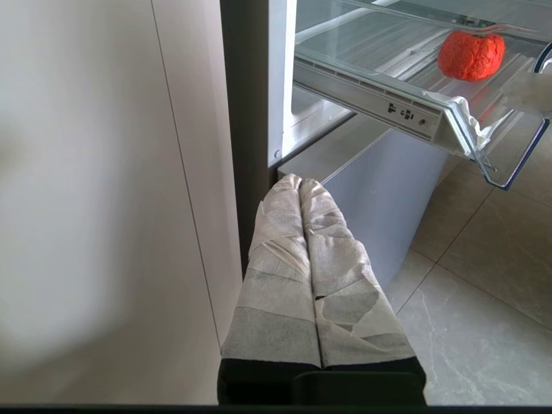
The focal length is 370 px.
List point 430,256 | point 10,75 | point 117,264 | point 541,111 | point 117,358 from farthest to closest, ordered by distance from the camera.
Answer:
point 430,256 > point 117,358 > point 117,264 > point 541,111 > point 10,75

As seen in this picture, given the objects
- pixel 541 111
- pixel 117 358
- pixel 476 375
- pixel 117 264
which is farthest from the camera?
pixel 476 375

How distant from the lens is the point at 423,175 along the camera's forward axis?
82.3cm

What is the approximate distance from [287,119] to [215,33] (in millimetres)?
143

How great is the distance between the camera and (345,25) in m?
0.543

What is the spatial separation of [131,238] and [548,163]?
191.2 cm

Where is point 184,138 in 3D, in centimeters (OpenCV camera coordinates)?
(-8.4, -6.2, 34.2)

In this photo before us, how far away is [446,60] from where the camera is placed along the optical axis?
0.482 meters

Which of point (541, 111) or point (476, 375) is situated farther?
point (476, 375)

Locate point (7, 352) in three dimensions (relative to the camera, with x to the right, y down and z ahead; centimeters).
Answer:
(-21.8, 11.8, 29.6)

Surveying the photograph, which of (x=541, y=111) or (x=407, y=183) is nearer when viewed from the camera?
(x=541, y=111)

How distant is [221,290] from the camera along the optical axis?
540mm

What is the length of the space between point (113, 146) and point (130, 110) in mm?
31

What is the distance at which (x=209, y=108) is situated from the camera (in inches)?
13.78

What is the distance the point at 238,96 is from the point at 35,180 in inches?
8.23

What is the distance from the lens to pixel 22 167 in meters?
0.241

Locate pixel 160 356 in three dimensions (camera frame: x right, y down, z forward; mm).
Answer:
(-153, 198, 490)

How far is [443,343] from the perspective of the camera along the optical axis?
3.667 ft

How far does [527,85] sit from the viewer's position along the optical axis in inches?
11.52

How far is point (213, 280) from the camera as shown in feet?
1.675

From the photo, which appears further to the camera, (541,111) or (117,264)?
(117,264)

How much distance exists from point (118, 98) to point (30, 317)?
19.1cm

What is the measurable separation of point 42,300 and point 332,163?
32.8 cm
